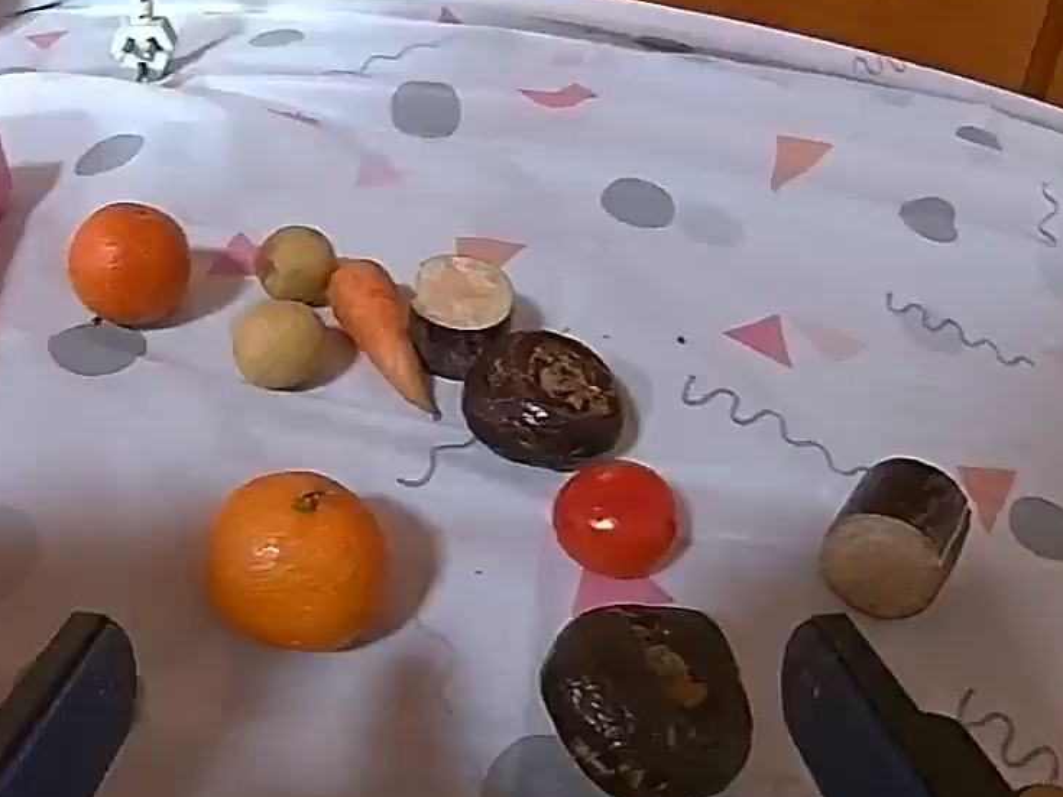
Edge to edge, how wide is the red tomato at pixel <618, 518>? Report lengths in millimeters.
32
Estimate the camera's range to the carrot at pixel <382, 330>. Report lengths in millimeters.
261
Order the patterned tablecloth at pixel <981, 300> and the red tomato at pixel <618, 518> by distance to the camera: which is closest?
red tomato
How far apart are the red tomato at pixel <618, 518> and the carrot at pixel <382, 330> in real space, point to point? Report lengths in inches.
3.7
